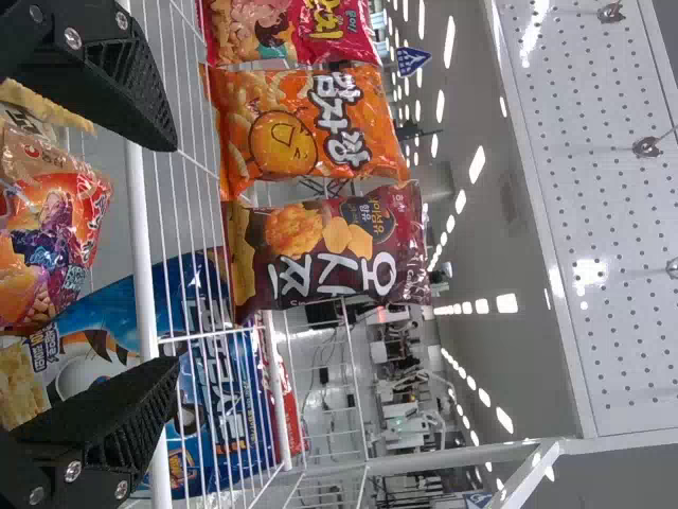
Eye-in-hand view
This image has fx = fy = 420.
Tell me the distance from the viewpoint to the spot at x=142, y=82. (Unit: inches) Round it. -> About 5 inches
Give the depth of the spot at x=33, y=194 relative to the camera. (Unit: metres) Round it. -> About 0.43 metres
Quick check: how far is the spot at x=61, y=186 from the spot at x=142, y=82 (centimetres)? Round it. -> About 42 centimetres
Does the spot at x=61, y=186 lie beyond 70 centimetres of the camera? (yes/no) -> No
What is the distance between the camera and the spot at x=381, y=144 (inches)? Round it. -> About 20 inches
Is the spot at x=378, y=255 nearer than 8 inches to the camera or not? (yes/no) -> No
